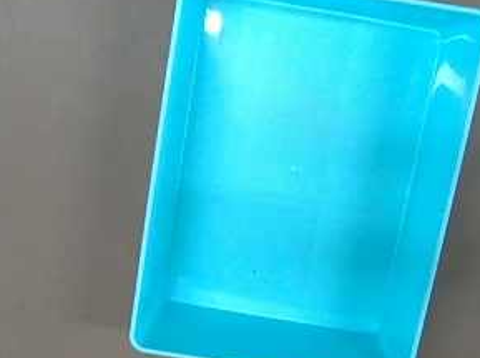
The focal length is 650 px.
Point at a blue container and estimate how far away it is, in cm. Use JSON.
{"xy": [319, 100], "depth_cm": 60.5}
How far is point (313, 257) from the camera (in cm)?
63.4
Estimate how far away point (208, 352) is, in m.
0.554
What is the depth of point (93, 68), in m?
0.600
